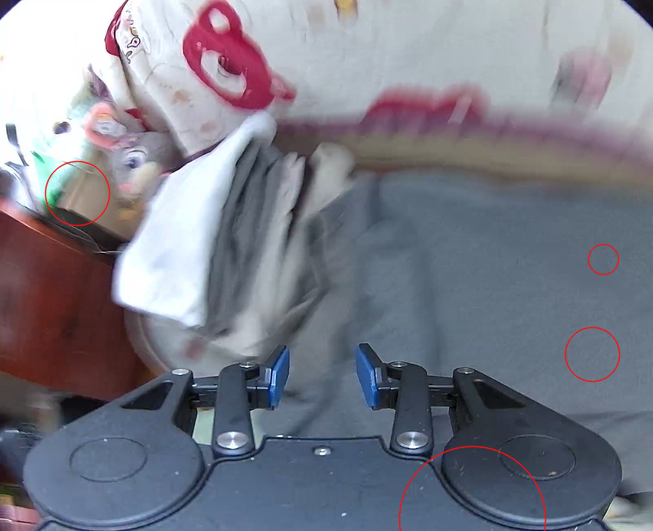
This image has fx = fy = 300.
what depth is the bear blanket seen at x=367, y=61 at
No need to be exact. 30 centimetres.
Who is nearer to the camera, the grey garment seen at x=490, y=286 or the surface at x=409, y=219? The grey garment seen at x=490, y=286.
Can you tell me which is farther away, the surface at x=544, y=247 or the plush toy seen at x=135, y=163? The plush toy seen at x=135, y=163.
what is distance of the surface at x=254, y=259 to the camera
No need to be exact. 42 centimetres.
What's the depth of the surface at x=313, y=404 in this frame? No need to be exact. 43 centimetres.
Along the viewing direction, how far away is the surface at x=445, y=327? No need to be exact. 38 centimetres.
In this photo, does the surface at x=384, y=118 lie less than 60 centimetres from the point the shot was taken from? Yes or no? Yes.
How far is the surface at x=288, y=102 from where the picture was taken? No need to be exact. 42 centimetres.
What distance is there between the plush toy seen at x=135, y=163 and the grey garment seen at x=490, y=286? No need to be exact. 80 centimetres.
